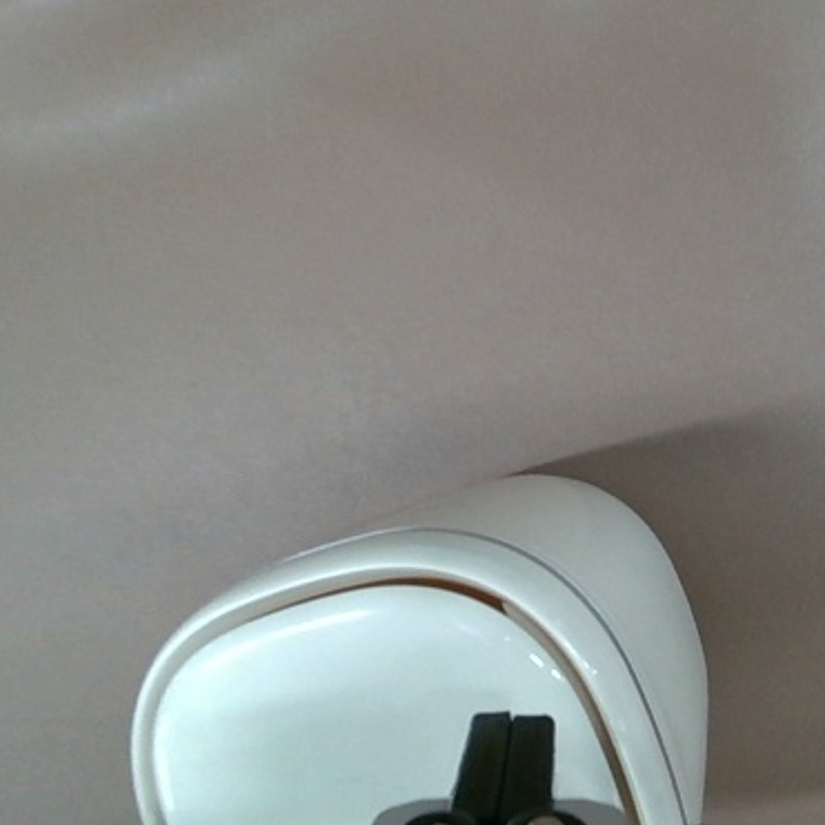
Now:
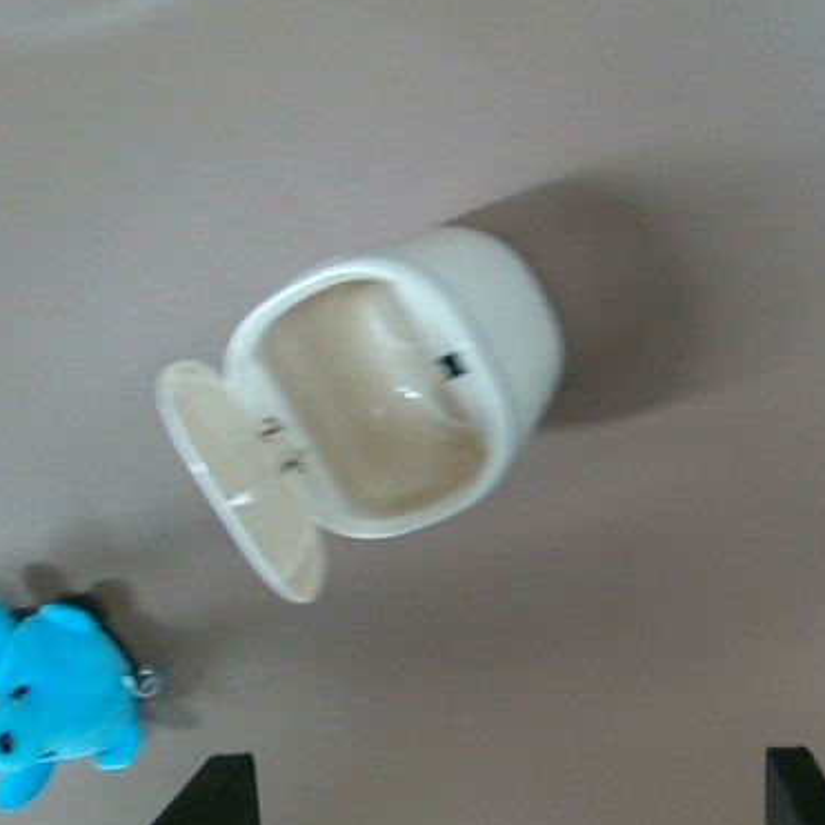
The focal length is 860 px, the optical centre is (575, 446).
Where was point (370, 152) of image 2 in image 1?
[432, 359]
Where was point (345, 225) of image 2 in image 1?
[377, 463]
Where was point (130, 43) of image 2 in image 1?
[101, 179]
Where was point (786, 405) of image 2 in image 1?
out of view
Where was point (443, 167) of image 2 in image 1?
[544, 392]
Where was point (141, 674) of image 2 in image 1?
out of view
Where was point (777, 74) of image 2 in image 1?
out of view
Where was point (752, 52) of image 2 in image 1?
out of view
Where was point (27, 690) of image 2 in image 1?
out of view
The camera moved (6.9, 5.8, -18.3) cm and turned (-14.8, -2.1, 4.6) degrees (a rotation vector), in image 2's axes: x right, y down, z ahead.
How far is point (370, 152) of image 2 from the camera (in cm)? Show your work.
Match in image 1: (432, 359)
Lens distortion: small
Without the rotation = (432, 359) rotated by (14.8, 2.1, -4.6) degrees = (441, 136)
Disparity in x = 441 - 370 = 71 px
Pixels from centre = 441 - 575 = -134 px
Depth = (focal length * move right - pixels from centre * move ahead) / disparity = (860 * 6.9 - (-134) * (-18.3)) / 71 = (5934 - 2452.2) / 71 = 3481.8 / 71 = 49.0 cm
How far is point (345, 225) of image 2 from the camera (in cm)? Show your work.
Match in image 1: (377, 463)
Lens distortion: small
Without the rotation = (377, 463) rotated by (14.8, 2.1, -4.6) degrees = (398, 253)
Disparity in x = 398 - 345 = 53 px
Pixels from centre = 398 - 575 = -177 px
Depth = (focal length * move right - pixels from centre * move ahead) / disparity = (860 * 6.9 - (-177) * (-18.3)) / 53 = (5934 - 3239.1) / 53 = 2694.9 / 53 = 50.8 cm
